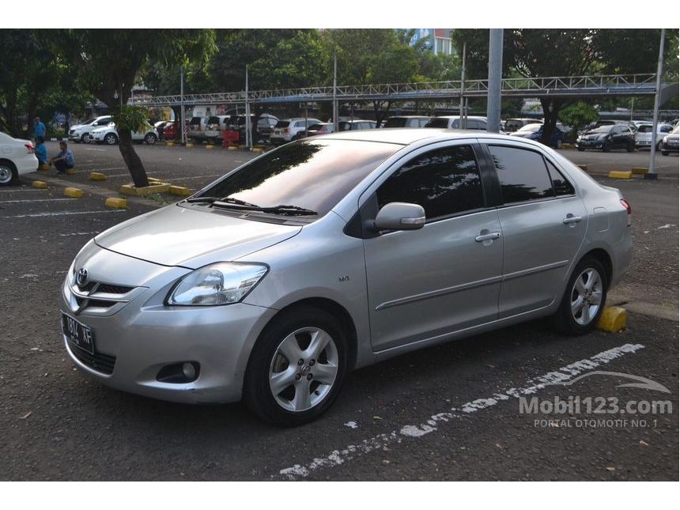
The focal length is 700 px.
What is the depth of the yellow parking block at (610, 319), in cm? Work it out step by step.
Edge pixels: (597, 323), (626, 323)
True size ≈ 23.4 cm
Apparent size = 626 - 597 = 29 px
Depth = focal length * true size / apparent size = 700 * 23.4 / 29 = 564.8 cm
